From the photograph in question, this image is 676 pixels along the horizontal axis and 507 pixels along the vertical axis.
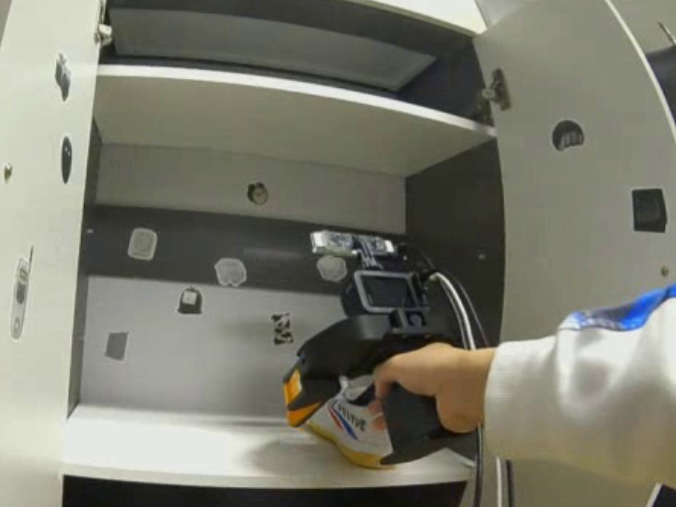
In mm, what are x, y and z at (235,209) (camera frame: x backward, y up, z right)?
(-733, 76, -154)

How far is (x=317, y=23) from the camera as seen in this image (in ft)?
2.061

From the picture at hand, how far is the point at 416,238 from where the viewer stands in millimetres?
791

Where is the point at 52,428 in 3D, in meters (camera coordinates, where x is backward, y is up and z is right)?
(-0.313, -0.160, -0.219)

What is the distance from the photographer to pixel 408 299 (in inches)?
16.87

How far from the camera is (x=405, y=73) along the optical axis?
0.782m

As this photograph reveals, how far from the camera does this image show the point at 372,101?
0.556 m

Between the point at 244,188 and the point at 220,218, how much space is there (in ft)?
0.224

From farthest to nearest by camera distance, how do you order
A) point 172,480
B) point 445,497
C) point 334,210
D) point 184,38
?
point 334,210
point 184,38
point 445,497
point 172,480

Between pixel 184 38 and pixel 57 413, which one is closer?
pixel 57 413

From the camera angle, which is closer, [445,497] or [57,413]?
[57,413]

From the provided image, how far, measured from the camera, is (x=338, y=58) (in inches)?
29.21

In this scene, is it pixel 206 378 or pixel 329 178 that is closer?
pixel 206 378

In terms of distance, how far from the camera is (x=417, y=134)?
2.084ft

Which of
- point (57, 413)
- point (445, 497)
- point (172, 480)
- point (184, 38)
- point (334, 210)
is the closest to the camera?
point (57, 413)

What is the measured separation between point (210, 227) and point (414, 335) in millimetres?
422

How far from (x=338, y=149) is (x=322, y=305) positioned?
26.8 cm

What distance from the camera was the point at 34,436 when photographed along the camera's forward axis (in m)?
0.252

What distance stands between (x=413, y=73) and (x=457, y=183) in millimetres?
242

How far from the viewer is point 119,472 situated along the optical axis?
37.9cm

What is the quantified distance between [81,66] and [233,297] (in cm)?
46.0

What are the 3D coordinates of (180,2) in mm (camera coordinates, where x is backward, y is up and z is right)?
(-548, 381, -158)

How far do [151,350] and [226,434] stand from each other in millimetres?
196
